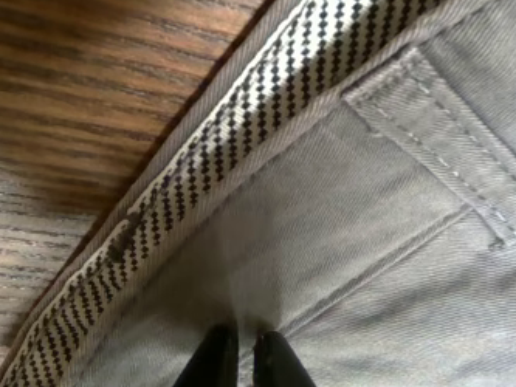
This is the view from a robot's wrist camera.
Need to align with the grey cloth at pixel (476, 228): what's my horizontal and vertical correction?
right 40 mm; up 25 mm

What's the camera depth reading for the grey cloth?
approx. 87 mm

